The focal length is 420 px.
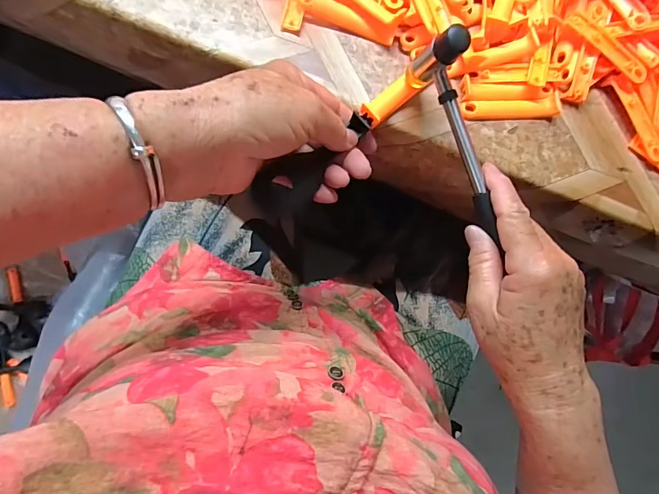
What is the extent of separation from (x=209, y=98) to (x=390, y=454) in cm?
20.5

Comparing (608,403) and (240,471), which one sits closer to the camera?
(240,471)

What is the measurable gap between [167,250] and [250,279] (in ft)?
0.282

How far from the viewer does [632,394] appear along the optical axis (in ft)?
3.721

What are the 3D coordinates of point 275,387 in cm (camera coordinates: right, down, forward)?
(-2.7, 7.2, 21.2)

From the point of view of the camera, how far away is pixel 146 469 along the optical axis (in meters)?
0.177

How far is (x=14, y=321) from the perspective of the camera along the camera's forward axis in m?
0.903

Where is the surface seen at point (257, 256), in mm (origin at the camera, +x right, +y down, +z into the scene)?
(-75, 11, 449)

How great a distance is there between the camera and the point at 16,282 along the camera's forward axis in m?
0.917

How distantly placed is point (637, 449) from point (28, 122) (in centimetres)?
152.7

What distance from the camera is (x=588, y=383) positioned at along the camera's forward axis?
252 millimetres

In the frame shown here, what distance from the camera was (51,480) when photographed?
0.154m

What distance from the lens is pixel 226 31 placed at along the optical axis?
31.5 cm

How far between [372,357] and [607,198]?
23.1 cm

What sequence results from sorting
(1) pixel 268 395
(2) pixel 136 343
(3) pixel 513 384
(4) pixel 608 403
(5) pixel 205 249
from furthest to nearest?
(4) pixel 608 403, (5) pixel 205 249, (2) pixel 136 343, (3) pixel 513 384, (1) pixel 268 395

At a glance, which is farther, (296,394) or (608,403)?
(608,403)

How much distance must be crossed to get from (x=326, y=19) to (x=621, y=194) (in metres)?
0.270

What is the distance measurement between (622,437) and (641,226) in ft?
3.869

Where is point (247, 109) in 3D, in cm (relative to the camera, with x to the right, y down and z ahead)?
(-4.2, -7.1, 22.3)

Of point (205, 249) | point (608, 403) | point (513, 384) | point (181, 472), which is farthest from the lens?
point (608, 403)

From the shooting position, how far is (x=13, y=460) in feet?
0.482

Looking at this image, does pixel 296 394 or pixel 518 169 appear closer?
pixel 296 394

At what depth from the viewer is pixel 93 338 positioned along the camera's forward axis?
1.237 feet
